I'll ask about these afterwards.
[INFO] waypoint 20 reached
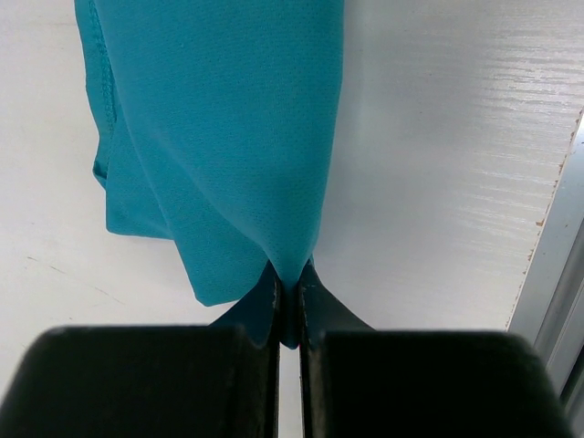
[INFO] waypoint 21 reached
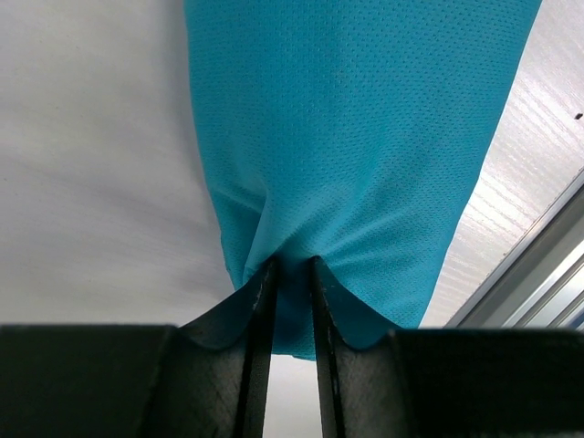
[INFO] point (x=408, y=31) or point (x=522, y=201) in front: Point (x=408, y=31)
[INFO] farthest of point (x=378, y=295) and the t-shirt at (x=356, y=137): Point (x=378, y=295)
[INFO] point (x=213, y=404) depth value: 0.06m
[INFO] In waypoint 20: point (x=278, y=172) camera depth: 0.12m
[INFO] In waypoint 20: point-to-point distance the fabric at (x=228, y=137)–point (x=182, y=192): 0.04m
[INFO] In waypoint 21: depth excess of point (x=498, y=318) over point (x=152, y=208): 0.09m
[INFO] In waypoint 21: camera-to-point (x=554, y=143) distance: 0.18m
